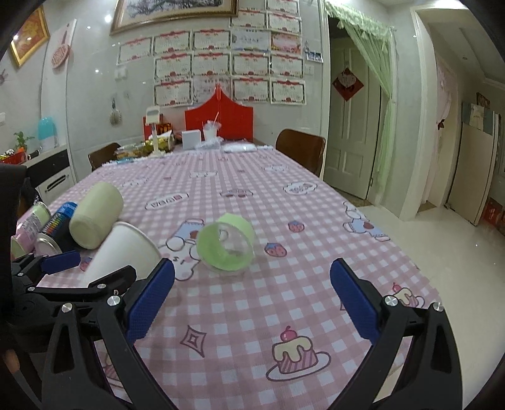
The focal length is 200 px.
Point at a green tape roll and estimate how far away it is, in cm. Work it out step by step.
Position in the image: (223, 258)
Opposite edges: (223, 270), (228, 213)
Size in pixels = sqrt((228 - 223)^2 + (270 - 213)^2) = 57 px
Real size: about 6.7 cm
Distance from the camera = focal length * real size / size in pixels = 200 * 6.7 / 57 = 23.5 cm
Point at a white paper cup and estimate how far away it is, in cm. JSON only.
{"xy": [127, 245], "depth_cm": 15.4}
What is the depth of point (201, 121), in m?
1.038
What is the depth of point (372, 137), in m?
1.717
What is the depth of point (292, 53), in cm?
108.2
